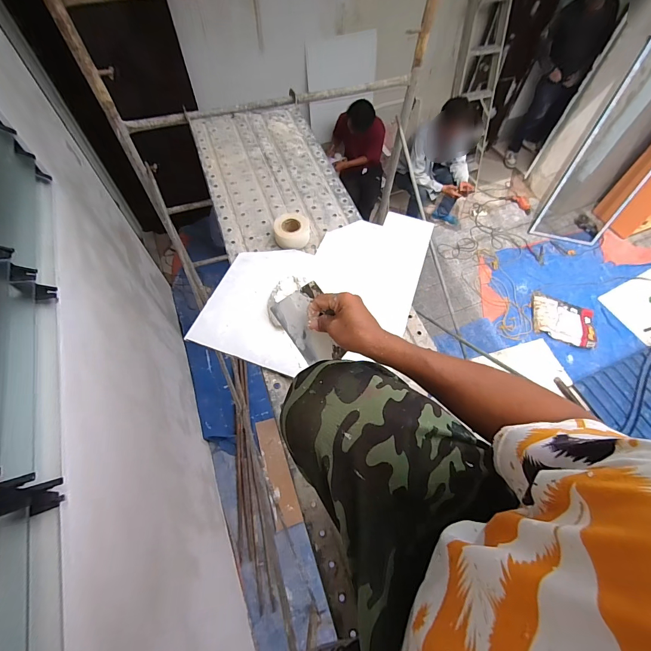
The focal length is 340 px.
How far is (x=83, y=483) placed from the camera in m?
0.95

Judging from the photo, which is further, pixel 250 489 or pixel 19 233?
pixel 250 489

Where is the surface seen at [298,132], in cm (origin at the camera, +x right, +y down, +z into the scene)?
(-11.3, -79.8, 138.9)

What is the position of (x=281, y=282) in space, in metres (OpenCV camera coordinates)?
(-0.117, -0.116, 0.895)

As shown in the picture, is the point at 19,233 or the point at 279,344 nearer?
the point at 279,344

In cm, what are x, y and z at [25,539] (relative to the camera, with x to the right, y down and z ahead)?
(-61.0, 43.6, 68.3)

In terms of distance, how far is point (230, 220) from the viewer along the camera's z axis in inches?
43.11

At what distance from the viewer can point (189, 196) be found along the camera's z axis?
1.74m

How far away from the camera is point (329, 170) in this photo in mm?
1259

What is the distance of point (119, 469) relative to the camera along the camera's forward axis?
1.15 metres

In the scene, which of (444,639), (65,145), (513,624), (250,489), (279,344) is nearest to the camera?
(513,624)

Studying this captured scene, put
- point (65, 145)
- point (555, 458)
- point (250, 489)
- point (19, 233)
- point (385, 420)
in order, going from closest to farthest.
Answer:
point (555, 458)
point (385, 420)
point (19, 233)
point (65, 145)
point (250, 489)

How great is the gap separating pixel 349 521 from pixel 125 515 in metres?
1.11

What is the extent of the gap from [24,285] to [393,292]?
120.2cm

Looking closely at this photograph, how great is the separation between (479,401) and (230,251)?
0.84 metres

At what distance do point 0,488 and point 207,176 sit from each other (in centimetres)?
105.6

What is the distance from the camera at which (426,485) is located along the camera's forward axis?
330 mm

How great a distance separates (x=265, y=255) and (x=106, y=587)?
3.224 feet

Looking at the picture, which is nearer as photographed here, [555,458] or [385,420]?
[555,458]

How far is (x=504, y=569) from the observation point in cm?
18.7

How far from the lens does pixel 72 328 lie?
117.9cm

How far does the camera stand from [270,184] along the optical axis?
120.4 centimetres

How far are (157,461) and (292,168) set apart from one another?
1.33 metres
